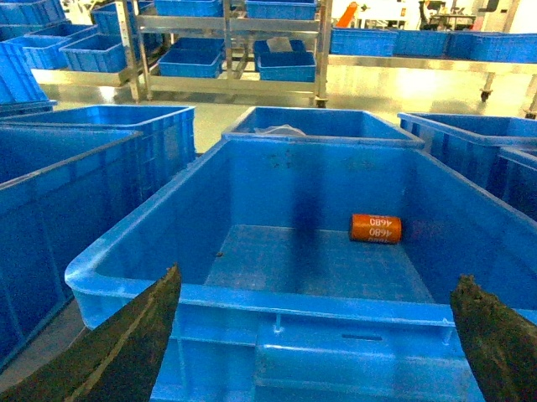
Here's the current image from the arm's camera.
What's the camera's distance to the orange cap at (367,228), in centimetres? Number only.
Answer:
54.3
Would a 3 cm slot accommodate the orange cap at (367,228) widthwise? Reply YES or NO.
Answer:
NO
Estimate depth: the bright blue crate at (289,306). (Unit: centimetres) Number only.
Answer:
16.5
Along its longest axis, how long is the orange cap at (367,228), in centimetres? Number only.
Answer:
7.9
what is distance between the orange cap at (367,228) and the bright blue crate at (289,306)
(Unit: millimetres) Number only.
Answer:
404
